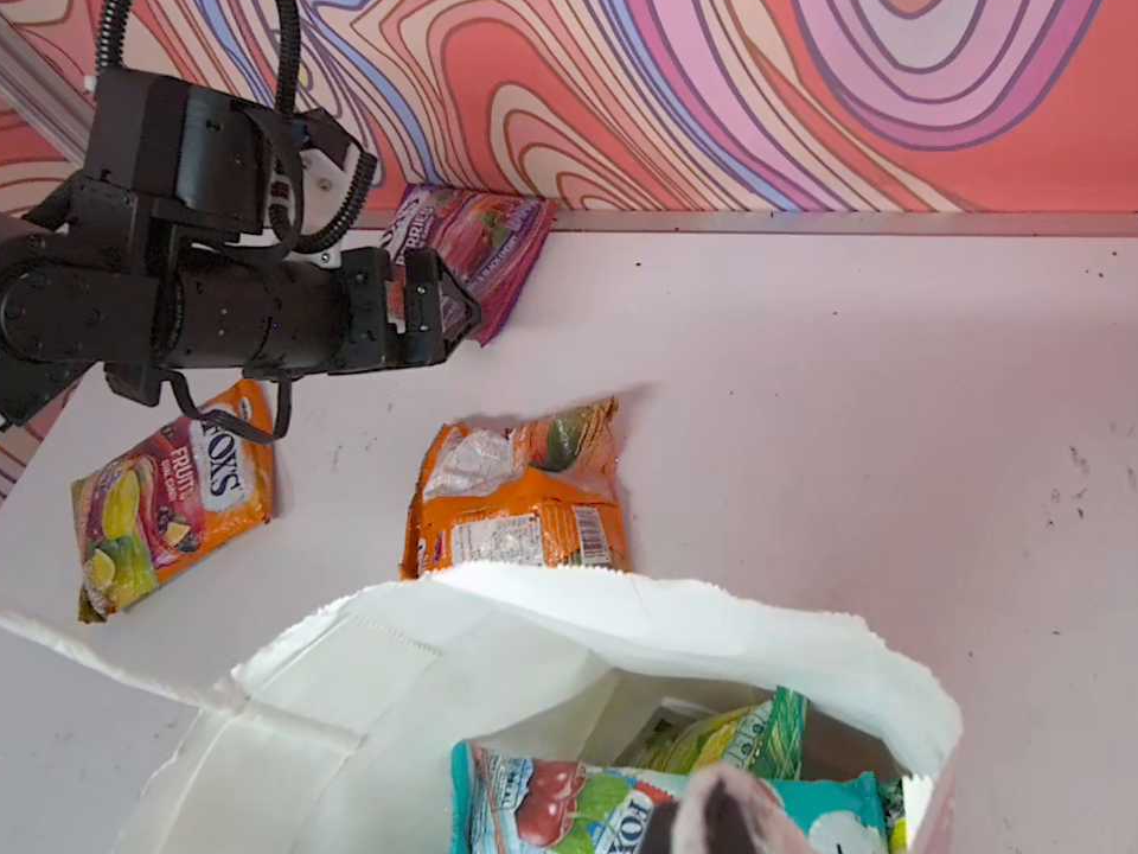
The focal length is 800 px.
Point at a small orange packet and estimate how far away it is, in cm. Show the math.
Location: (518, 490)
Endpoints: (418, 491), (616, 484)
Span in the image = sqrt((616 - 418)^2 + (491 - 484)^2) = 198 px
Actual span: about 12.6 cm
Depth = focal length * actual span / span in the image = 800 * 12.6 / 198 = 50.9 cm
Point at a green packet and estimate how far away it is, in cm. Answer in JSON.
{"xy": [755, 737], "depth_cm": 30.3}
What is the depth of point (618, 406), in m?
0.513
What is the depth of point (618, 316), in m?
0.590
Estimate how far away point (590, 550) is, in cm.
46.6
